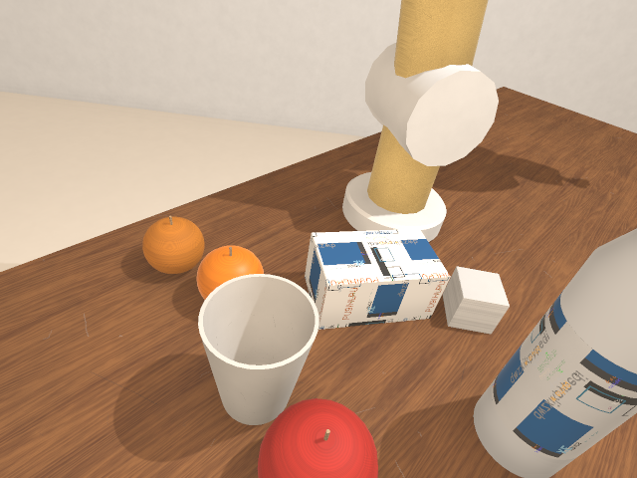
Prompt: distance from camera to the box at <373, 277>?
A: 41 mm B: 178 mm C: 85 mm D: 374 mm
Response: D

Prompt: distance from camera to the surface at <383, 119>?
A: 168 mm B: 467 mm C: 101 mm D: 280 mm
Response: B

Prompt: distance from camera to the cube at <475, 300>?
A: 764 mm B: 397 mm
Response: B

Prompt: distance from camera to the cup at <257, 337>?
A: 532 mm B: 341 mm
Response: B

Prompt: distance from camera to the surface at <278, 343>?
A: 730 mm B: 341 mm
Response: B

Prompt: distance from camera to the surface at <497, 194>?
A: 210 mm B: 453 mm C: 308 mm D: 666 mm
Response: D

